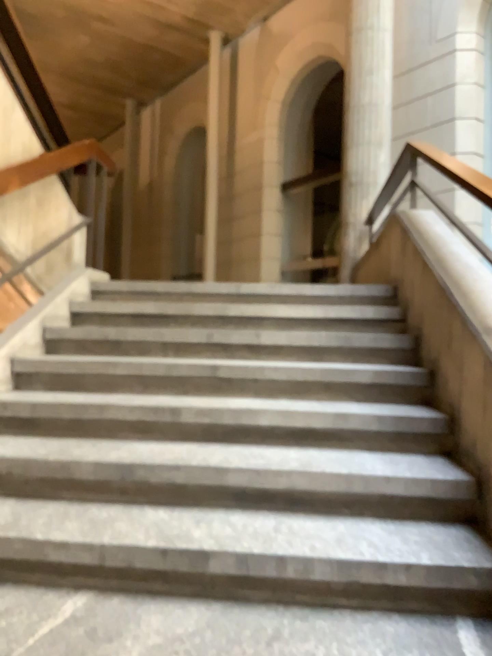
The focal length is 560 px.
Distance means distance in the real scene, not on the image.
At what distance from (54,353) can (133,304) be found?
72 centimetres

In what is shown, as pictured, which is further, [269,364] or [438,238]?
[438,238]

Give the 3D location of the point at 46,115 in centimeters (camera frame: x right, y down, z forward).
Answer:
(-125, -129, 349)

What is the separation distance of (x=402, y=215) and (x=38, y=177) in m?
2.20

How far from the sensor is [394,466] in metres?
1.96

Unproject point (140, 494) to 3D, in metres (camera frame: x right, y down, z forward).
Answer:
(-0.36, 0.61, 1.95)

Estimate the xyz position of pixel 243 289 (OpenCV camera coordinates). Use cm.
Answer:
(-1, -21, 365)

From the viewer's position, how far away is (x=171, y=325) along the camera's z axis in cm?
311

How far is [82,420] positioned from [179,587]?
3.05 feet

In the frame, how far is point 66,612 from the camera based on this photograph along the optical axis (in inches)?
58.1

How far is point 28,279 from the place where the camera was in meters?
3.31

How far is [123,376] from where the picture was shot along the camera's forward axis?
2605 millimetres

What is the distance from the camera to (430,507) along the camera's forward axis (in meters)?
1.83

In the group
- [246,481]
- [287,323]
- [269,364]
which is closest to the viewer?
[246,481]

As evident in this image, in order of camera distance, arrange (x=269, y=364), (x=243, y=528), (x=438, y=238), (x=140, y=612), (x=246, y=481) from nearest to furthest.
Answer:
(x=140, y=612)
(x=243, y=528)
(x=246, y=481)
(x=269, y=364)
(x=438, y=238)

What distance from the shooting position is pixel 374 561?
60.6 inches

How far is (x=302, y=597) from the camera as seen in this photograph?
5.13ft

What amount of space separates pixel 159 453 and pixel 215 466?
22cm

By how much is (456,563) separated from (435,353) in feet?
3.39

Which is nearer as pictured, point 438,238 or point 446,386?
point 446,386

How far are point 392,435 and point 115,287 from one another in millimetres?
2270

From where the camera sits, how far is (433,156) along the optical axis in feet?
8.83

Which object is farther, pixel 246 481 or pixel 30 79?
pixel 30 79
